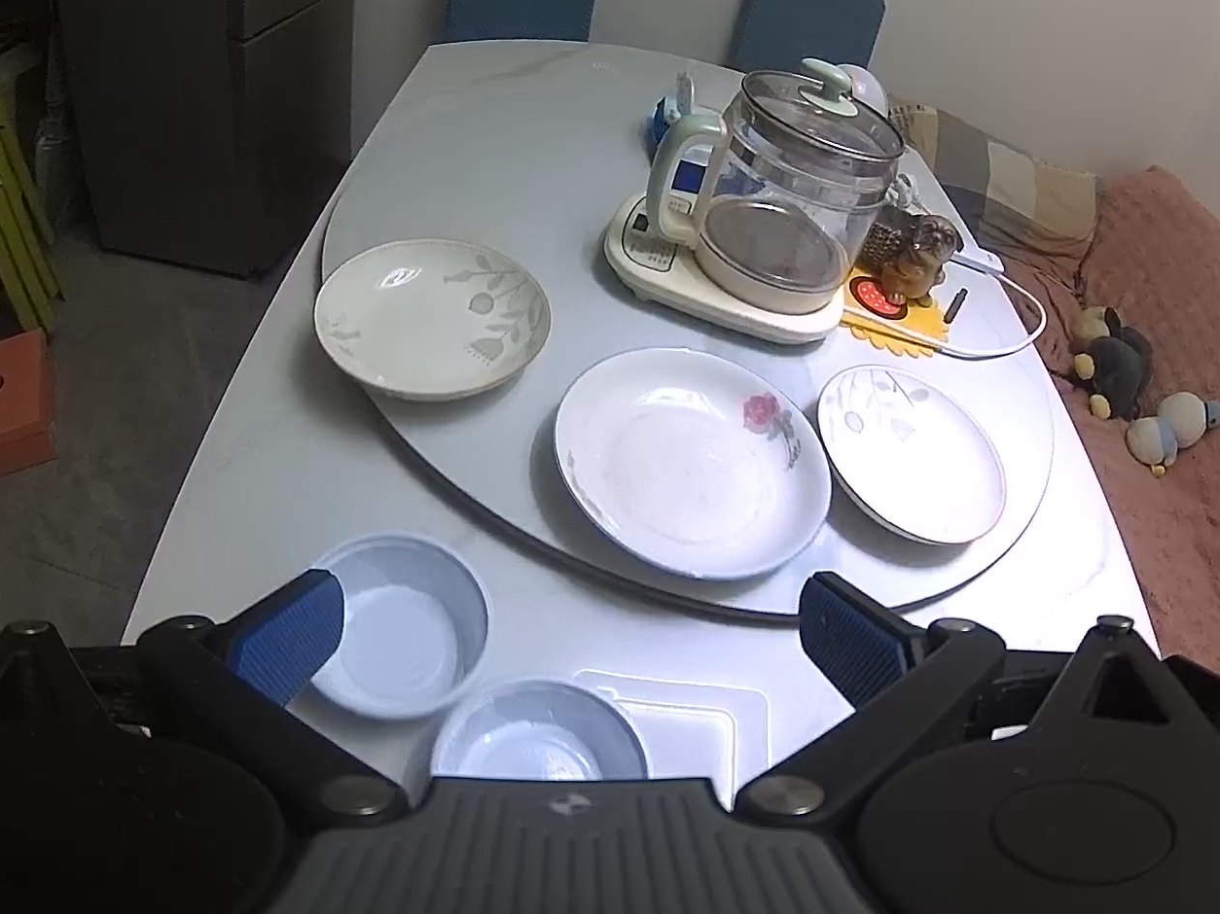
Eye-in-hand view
Left/right direction to push the top plate at (425, 318) to the floral plate at (679, 450): right.
the white bowl at (527, 731) is the destination; in depth from the camera, the top plate at (425, 318) goes closer
In the camera's frame, moving the floral plate at (679, 450) to where the white bowl at (527, 731) is takes 10cm left, 16cm down and 11cm back.
Sliding the white bowl at (527, 731) over to the top plate at (425, 318) would move it in the image in this vertical direction: up.
